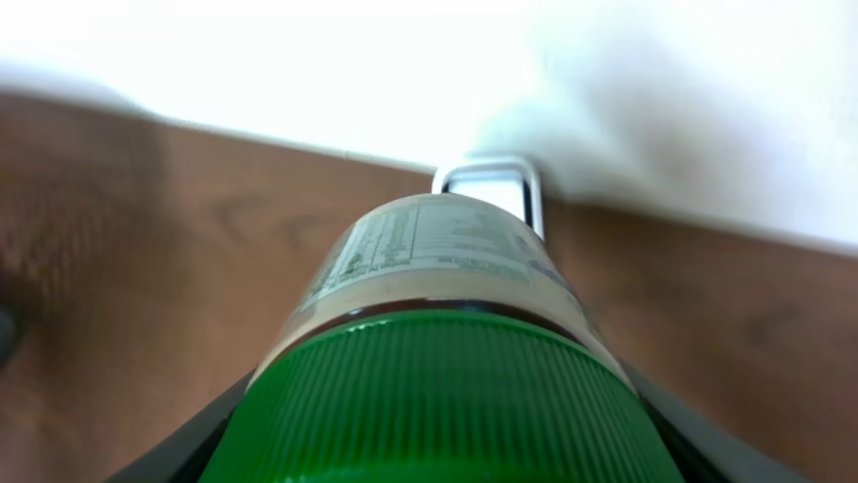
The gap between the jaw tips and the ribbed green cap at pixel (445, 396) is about 0.04 meters.
